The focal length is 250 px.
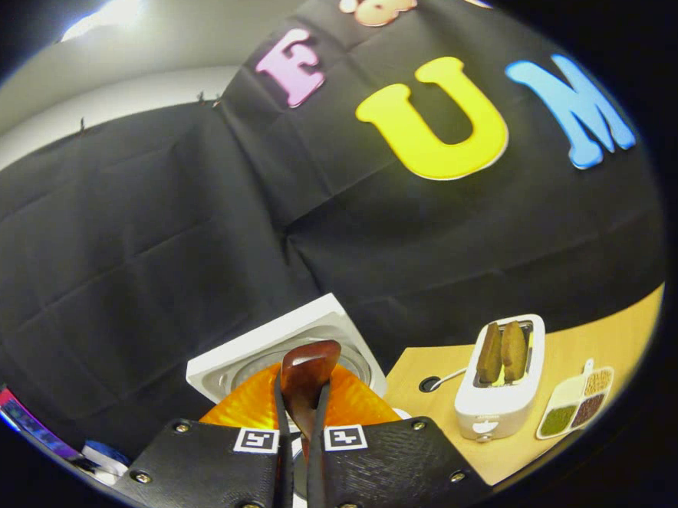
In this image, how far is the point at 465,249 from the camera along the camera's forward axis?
56.0cm

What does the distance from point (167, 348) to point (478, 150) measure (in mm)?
1152

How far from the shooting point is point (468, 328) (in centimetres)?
60.9

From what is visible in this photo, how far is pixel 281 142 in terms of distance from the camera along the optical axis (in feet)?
2.300

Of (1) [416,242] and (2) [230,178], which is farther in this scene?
(2) [230,178]

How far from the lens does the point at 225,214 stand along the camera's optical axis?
31.22 inches

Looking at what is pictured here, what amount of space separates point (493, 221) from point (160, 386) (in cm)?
119.8

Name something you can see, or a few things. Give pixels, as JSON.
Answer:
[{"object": "cooker lid", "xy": [274, 345]}, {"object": "white toaster", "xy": [500, 387]}, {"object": "wooden table", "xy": [572, 345]}]

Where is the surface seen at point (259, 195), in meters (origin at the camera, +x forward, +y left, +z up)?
(0.768, 0.256, 0.223)

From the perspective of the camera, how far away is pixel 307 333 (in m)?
0.248

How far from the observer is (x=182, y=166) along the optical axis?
783mm

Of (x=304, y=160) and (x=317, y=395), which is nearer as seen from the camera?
(x=317, y=395)

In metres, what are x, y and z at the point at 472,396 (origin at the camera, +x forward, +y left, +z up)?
(0.254, -0.200, -0.220)

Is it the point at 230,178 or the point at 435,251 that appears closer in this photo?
the point at 435,251

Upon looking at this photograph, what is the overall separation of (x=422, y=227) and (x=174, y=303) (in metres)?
0.846

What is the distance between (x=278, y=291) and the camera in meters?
0.806

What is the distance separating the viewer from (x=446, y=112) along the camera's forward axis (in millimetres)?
444

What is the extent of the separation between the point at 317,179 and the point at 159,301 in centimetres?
71.2
